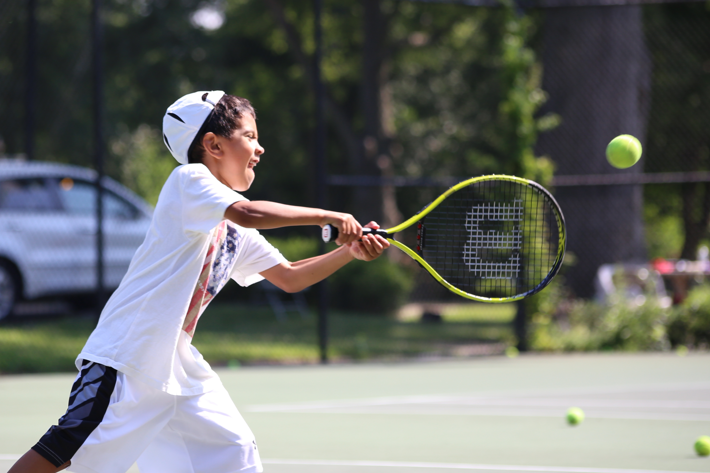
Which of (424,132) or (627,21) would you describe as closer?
(627,21)

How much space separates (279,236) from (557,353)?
15.1 m

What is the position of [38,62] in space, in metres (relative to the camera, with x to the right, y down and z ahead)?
(-5.41, -2.97, 39.85)

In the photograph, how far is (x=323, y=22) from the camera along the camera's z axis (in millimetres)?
23617

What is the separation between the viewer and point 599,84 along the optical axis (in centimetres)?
2350

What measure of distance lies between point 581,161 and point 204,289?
55.4 ft

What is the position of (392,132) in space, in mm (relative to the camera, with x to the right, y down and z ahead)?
(693, -1925, 43501)

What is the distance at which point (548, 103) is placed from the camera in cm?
2379

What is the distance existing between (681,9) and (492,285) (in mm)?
25367

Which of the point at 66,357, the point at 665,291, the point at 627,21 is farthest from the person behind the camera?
the point at 665,291

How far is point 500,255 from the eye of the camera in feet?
27.4

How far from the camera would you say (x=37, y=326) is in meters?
21.1

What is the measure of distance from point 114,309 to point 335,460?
440 cm

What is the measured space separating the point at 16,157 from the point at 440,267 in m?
24.4

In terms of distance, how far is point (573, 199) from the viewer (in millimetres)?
23008

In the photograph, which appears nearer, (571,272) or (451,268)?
(451,268)

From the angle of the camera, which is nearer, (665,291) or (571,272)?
(571,272)

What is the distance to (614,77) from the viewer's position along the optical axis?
77.2 ft

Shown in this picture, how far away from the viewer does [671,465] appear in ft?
33.3

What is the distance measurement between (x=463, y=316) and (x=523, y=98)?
6.93 m

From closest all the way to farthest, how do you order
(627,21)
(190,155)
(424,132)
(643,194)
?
(190,155), (627,21), (643,194), (424,132)

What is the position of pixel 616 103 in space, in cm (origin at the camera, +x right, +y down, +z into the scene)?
(263, -133, 2358)

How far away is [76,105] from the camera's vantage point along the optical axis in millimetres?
39589
